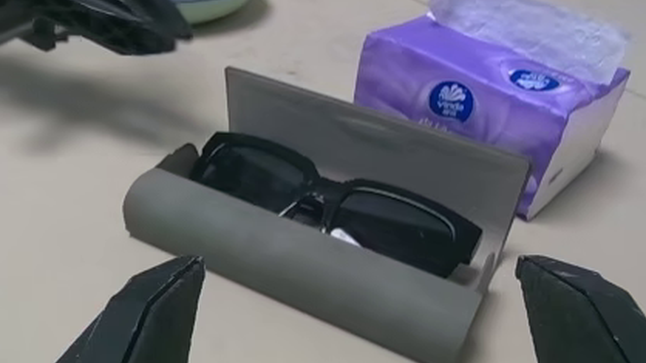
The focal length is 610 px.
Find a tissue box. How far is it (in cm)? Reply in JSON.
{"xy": [425, 73], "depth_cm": 32.6}
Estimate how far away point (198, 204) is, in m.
0.261
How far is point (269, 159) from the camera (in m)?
0.292
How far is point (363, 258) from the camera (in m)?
0.243
